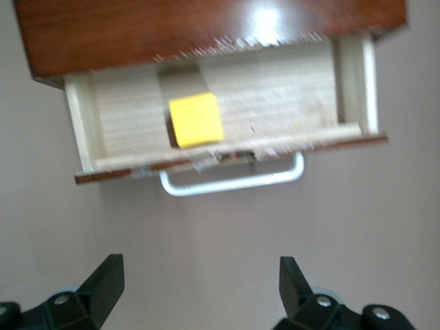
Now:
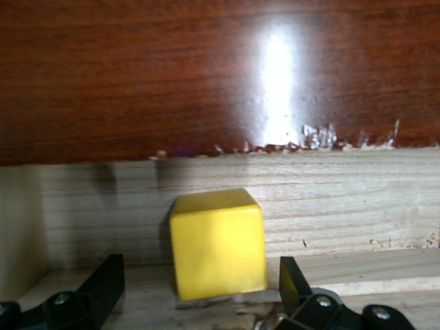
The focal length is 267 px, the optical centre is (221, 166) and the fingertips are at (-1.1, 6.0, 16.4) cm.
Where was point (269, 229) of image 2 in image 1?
[231, 121]
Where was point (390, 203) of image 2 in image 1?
[302, 100]
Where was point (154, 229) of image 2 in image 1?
[163, 127]
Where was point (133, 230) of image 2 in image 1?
[151, 129]
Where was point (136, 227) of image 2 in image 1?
[153, 126]
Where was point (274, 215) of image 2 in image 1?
[232, 113]
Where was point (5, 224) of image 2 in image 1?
[88, 119]
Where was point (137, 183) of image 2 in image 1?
[150, 101]
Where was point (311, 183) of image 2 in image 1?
[251, 91]
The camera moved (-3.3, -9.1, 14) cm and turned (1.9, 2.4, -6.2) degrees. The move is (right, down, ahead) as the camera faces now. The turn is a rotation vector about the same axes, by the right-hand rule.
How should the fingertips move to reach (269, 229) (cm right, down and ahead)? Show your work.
Match in image 1: (231, 121)
Lens distortion: small
With the camera's turn undone = (231, 121) rotated by (-1.9, -2.4, 6.2) degrees = (224, 131)
Shift in y = 131 - 229 = -98 px
Pixels from centre = 131 - 166 = -35 px
Depth = (focal length * move down - pixels from centre * move ahead) / shift = (267 * (-9.1) - (-35) * 14) / (-98) = (-2429.7 - (-490)) / (-98) = -1939.7 / (-98) = 19.8 cm
Right of the camera = (x - centre x) * depth / focal length = (269 - 221) * 19.8 / 267 = 3.6 cm
Down from the camera = (y - centre y) * depth / focal length = (229 - 166) * 19.8 / 267 = 4.7 cm
From the fingertips = (right, down, depth) - fingertips = (3.6, 4.7, 19.8) - (-1.1, 6.0, 16.4) = (4.7, -1.3, 3.4) cm
Between the fingers? no
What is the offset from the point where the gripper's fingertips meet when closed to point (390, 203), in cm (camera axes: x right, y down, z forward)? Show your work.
Match in image 1: (302, 100)
Lens distortion: small
With the camera's turn undone = (302, 100) rotated by (-1.9, -2.4, 6.2) degrees = (295, 118)
Shift in x = 295 - 390 = -95 px
Pixels from centre = 295 - 221 = 74 px
Depth = (focal length * move right - pixels from centre * move ahead) / shift = (267 * (-3.3) - 74 * 14) / (-95) = (-881.1 - 1036) / (-95) = -1917.1 / (-95) = 20.2 cm
Right of the camera = (x - centre x) * depth / focal length = (390 - 221) * 20.2 / 267 = 12.8 cm
Down from the camera = (y - centre y) * depth / focal length = (203 - 166) * 20.2 / 267 = 2.8 cm
From the fingertips = (right, down, depth) - fingertips = (12.8, 2.8, 20.2) - (-1.1, 6.0, 16.4) = (13.9, -3.2, 3.8) cm
Between the fingers? no
